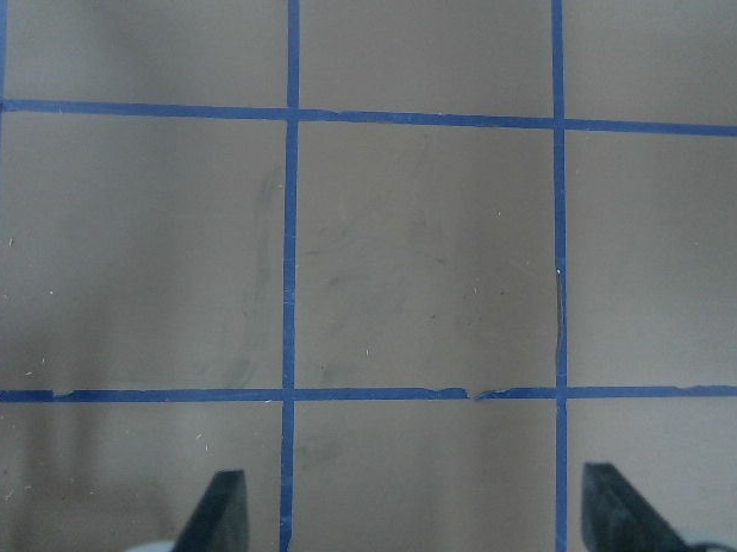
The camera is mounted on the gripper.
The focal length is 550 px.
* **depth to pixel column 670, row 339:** 49.5 centimeters
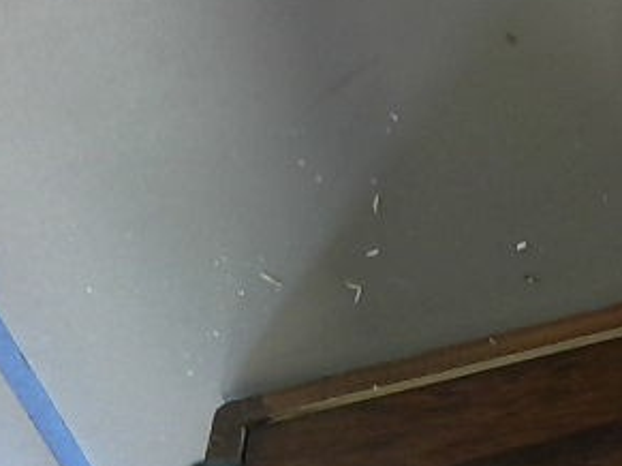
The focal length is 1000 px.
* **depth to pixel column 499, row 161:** 28.8 centimeters
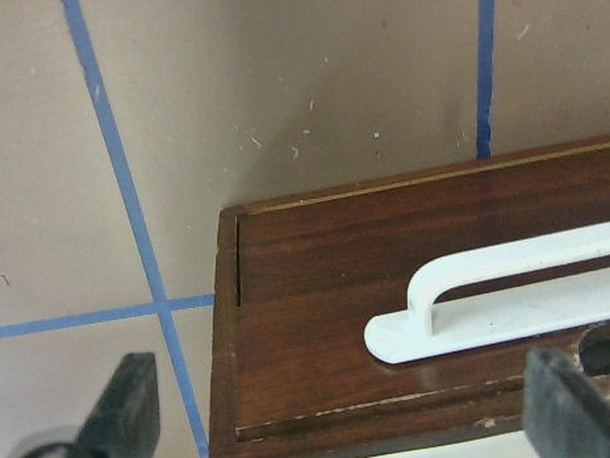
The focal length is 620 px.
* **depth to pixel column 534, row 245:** 25.4 centimeters
